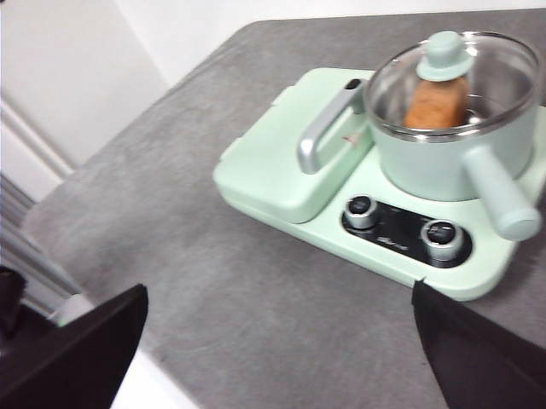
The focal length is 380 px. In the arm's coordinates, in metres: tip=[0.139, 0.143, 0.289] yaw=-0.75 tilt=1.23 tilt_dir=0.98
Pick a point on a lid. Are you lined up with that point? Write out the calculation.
Lid: at (501, 67)
Spot straight below the gripper: below the image
Error right in the image ~ 0.176 m
Error up in the image ~ 0.295 m
Image right, in the arm's axes = (cos(yaw), sin(yaw)) = (cos(-0.75), sin(-0.75)) = (0.732, -0.682)
Image up, in the arm's axes = (-sin(yaw), cos(yaw)) = (0.682, 0.732)
Move = error right * image right + error up * image up = 0.176 * (0.732, -0.682) + 0.295 * (0.682, 0.732) = (0.330, 0.096) m
New position = tip + move = (0.139, 0.143) + (0.330, 0.096) = (0.469, 0.239) m
Length of the move = sqrt(0.330**2 + 0.096**2) = 0.344 m
Lined up (within 0.02 m)? 0.344 >= 0.02, so no
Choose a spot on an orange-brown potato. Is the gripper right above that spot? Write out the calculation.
Orange-brown potato: at (438, 104)
Spot straight below the gripper: below the image
Error right in the image ~ 0.108 m
Error up in the image ~ 0.261 m
Image right, in the arm's axes = (cos(yaw), sin(yaw)) = (cos(-0.75), sin(-0.75)) = (0.732, -0.682)
Image up, in the arm's axes = (-sin(yaw), cos(yaw)) = (0.682, 0.732)
Move = error right * image right + error up * image up = 0.108 * (0.732, -0.682) + 0.261 * (0.682, 0.732) = (0.257, 0.117) m
New position = tip + move = (0.139, 0.143) + (0.257, 0.117) = (0.396, 0.260) m
Length of the move = sqrt(0.257**2 + 0.117**2) = 0.282 m
Lined up (within 0.02 m)? 0.282 >= 0.02, so no
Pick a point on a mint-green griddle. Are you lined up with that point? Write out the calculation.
Mint-green griddle: at (260, 178)
Spot straight below the gripper: below the image
Error right in the image ~ -0.096 m
Error up in the image ~ 0.293 m
Image right, in the arm's axes = (cos(yaw), sin(yaw)) = (cos(-0.75), sin(-0.75)) = (0.732, -0.682)
Image up, in the arm's axes = (-sin(yaw), cos(yaw)) = (0.682, 0.732)
Move = error right * image right + error up * image up = -0.096 * (0.732, -0.682) + 0.293 * (0.682, 0.732) = (0.130, 0.280) m
New position = tip + move = (0.139, 0.143) + (0.130, 0.280) = (0.269, 0.423) m
Length of the move = sqrt(0.130**2 + 0.280**2) = 0.309 m
Lined up (within 0.02 m)? 0.309 >= 0.02, so no
